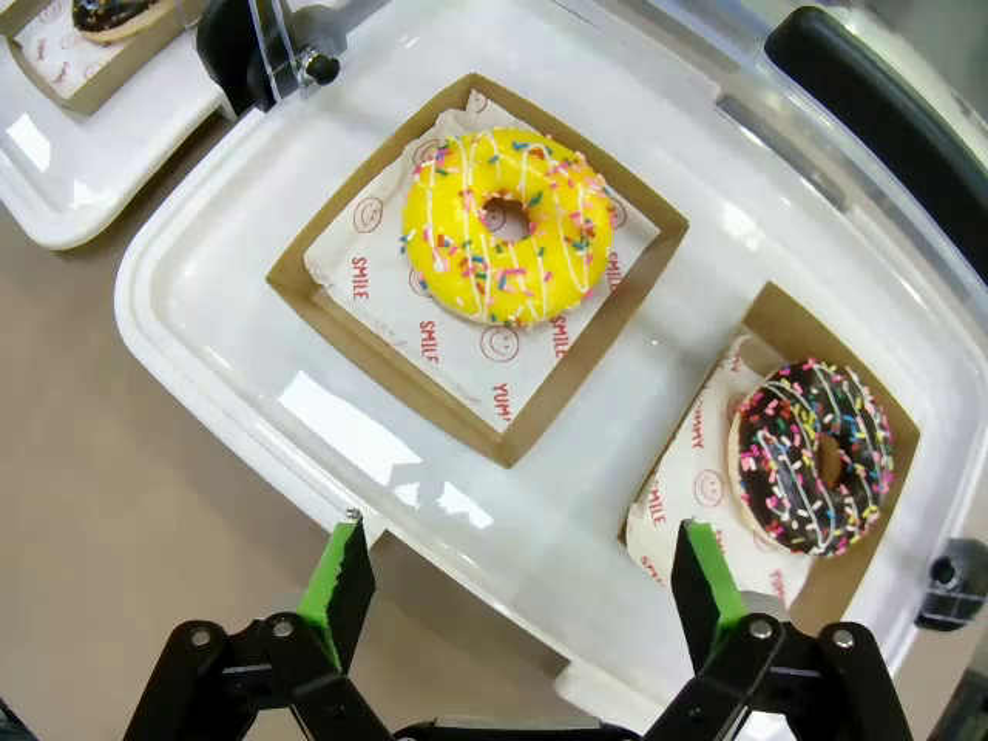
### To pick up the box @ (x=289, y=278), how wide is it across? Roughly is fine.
136 millimeters or so.

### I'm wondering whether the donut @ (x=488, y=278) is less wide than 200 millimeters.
Yes

